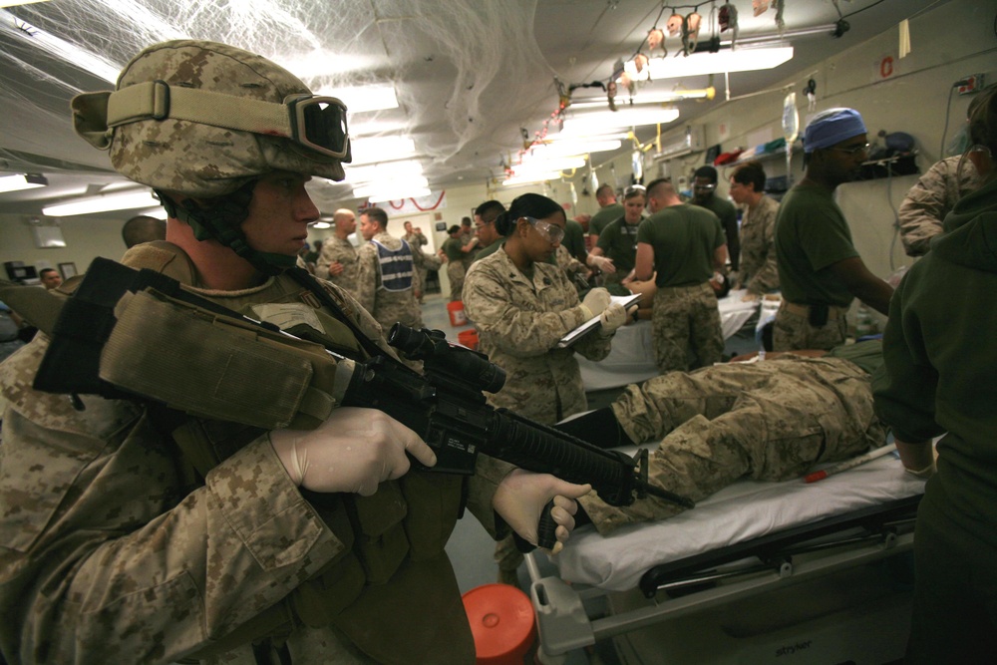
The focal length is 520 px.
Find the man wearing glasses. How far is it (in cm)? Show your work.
Position in the image: (823, 240)
Opposite edges: (813, 348), (834, 109)
Size in the image = √((834 - 813)² + (348 - 109)²) = 240 px
Actual size ≈ 69.8 cm
Depth = focal length × actual size / size in the image = 520 × 69.8 / 240 = 151.2 cm
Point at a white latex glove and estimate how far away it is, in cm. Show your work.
Position in the image: (350, 451)
Opposite edges: (278, 457), (432, 449)
Size in the image = √((432 - 278)² + (457 - 449)²) = 154 px
Actual size ≈ 16.9 cm
Depth = focal length × actual size / size in the image = 520 × 16.9 / 154 = 57.1 cm
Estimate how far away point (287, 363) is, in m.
0.527
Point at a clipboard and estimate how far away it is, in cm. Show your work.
Position in the image: (594, 321)
Opposite edges: (556, 348), (638, 293)
Size in the image = √((638 - 556)² + (348 - 293)²) = 99 px
Actual size ≈ 26.1 cm
Depth = focal length × actual size / size in the image = 520 × 26.1 / 99 = 137.1 cm
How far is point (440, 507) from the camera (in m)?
0.703
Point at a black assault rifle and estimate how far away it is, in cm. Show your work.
Position in the image: (374, 388)
Opposite edges: (65, 308), (688, 502)
Size in the image = √((688 - 65)² + (502 - 308)²) = 653 px
Actual size ≈ 85.1 cm
Depth = focal length × actual size / size in the image = 520 × 85.1 / 653 = 67.8 cm
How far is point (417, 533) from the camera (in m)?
0.688
